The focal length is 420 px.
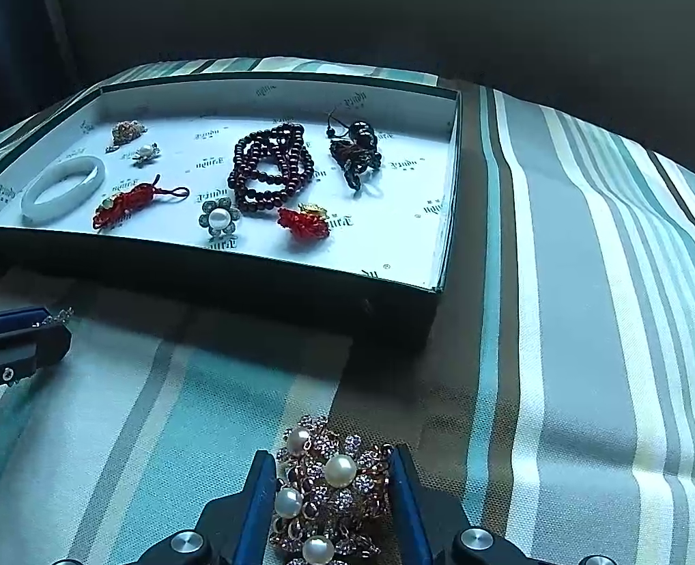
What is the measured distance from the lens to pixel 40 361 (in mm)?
138

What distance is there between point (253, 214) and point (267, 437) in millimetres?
127

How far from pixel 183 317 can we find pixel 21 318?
0.246 ft

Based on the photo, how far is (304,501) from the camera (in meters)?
0.108

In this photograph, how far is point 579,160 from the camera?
0.338 m

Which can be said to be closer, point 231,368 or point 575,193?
point 231,368

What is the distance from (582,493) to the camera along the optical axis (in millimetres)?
120

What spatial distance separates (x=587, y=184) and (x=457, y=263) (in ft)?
0.619

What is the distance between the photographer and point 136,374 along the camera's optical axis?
0.500 feet

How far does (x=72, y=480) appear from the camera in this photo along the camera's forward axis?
0.390 ft

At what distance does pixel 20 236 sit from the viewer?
0.561 ft

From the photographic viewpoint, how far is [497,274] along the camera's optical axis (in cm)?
19.7

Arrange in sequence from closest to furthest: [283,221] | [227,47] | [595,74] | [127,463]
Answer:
[127,463], [283,221], [595,74], [227,47]

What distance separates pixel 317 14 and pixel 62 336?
687 mm

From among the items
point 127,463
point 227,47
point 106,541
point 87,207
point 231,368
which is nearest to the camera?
point 106,541

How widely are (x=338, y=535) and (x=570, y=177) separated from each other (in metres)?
0.318

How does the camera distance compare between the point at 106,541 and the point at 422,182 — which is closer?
the point at 106,541

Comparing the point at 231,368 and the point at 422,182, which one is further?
the point at 422,182

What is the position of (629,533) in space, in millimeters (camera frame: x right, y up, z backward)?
(107, -86, -107)

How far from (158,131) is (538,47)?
0.551m

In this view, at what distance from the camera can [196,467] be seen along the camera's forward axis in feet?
0.417

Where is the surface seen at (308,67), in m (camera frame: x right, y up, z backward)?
(-0.041, 0.244, -0.425)

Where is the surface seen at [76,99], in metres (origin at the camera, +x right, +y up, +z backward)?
(-0.400, 0.301, -0.497)
